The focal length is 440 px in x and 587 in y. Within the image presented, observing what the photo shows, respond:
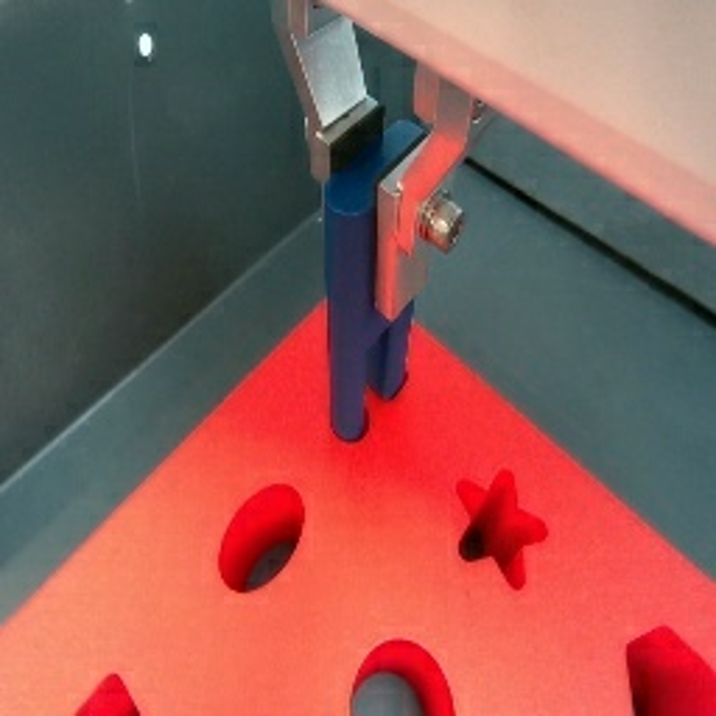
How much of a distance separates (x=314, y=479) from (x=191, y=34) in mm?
192

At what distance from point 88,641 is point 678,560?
22.3 centimetres

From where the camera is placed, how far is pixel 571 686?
0.149 m

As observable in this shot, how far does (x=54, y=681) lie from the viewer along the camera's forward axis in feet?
0.474

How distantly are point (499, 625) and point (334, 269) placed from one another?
4.45 inches

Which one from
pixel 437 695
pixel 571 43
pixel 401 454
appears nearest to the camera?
pixel 571 43

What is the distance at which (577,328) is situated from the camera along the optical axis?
293 millimetres

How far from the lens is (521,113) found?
71 millimetres

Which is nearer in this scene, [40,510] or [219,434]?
[219,434]

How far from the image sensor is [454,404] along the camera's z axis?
0.202m

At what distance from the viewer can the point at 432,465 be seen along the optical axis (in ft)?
0.614

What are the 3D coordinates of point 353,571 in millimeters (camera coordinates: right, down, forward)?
(1, 61, 165)

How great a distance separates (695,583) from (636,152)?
0.165 meters

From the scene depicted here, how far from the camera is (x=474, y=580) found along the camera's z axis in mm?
165

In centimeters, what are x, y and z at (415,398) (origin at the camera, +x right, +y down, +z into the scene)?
(3.0, 1.4, 20.3)

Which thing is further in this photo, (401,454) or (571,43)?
(401,454)

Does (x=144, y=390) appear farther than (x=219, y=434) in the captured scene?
Yes

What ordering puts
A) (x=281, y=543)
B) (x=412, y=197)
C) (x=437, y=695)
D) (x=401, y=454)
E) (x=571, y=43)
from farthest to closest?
(x=281, y=543) → (x=401, y=454) → (x=437, y=695) → (x=412, y=197) → (x=571, y=43)

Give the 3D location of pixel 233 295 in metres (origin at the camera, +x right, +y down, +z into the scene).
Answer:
(-0.079, -0.032, 0.296)

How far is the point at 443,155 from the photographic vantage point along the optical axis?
10.4 cm

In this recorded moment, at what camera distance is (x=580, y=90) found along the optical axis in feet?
0.211

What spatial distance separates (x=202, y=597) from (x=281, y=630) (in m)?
0.030

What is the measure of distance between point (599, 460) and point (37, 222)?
0.310 meters
